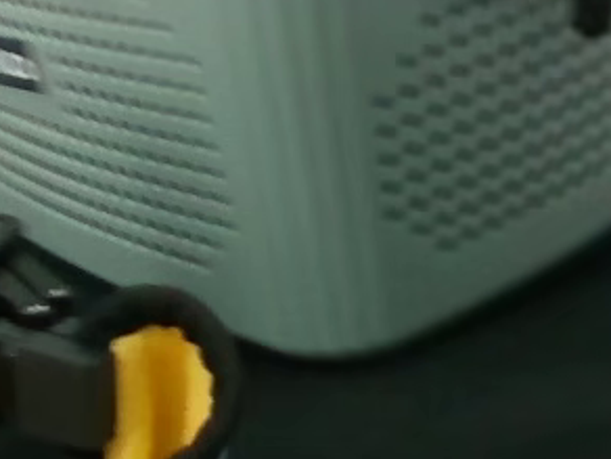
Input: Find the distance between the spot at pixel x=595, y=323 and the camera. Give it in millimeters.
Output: about 446 millimeters
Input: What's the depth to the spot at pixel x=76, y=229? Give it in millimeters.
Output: about 526 millimeters
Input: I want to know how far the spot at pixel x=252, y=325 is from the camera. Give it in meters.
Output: about 0.449 meters
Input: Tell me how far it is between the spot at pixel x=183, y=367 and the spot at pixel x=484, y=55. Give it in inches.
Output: about 7.7 inches
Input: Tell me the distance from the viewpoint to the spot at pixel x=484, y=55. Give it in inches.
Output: about 16.7 inches
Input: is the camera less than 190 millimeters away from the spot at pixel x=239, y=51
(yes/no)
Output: no
